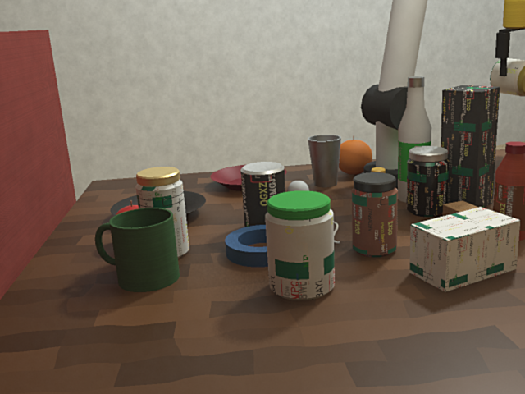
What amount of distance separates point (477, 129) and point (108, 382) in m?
0.711

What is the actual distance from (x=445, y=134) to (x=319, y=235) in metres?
0.423

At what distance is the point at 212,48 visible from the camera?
10.405 ft

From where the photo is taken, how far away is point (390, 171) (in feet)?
3.845

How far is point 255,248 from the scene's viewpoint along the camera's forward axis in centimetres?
84.7

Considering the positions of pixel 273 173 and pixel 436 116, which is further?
pixel 436 116

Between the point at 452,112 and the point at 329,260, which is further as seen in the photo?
the point at 452,112

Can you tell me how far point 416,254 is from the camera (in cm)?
77.0

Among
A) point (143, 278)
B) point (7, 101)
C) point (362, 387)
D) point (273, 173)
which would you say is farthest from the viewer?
point (7, 101)

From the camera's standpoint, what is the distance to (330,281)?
2.428ft

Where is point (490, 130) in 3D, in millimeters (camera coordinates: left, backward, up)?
(-398, -993, 115)

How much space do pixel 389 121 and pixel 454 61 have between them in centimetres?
291.1

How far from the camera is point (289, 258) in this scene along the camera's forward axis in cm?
71.2

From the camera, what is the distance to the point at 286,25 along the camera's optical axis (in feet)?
10.796

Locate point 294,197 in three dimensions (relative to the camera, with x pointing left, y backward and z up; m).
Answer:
(-0.041, -0.742, -0.001)

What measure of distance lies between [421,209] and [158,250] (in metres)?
0.475

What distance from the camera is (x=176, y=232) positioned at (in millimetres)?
871
